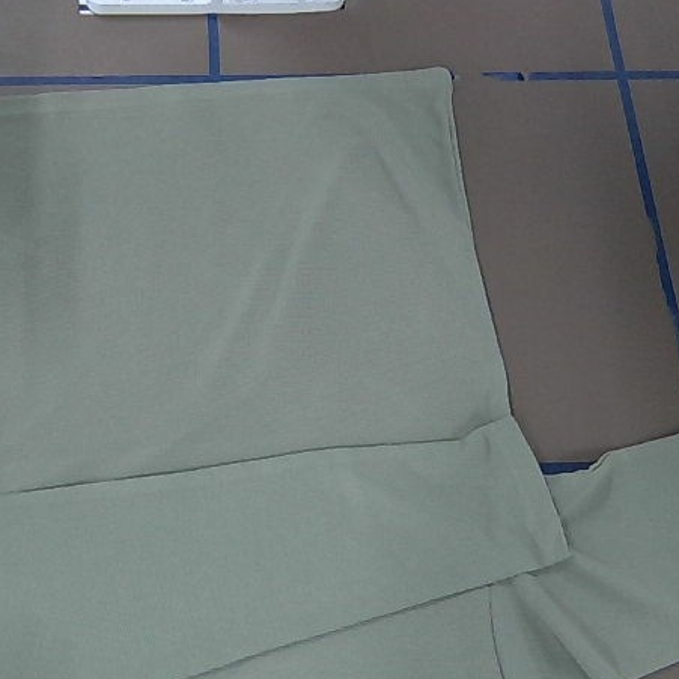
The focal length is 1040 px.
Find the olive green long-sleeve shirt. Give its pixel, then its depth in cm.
(187, 435), 84.2 cm
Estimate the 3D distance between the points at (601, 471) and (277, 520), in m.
0.26
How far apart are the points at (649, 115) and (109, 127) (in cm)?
52.0
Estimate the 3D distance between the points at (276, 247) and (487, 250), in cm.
18.9
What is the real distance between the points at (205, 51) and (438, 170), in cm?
25.8
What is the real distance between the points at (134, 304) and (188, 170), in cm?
14.6
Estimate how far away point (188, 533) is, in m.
0.81
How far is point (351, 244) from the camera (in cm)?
92.6
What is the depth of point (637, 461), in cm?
85.0
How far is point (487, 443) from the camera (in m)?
0.84
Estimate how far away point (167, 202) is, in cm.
93.2
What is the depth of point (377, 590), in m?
0.79
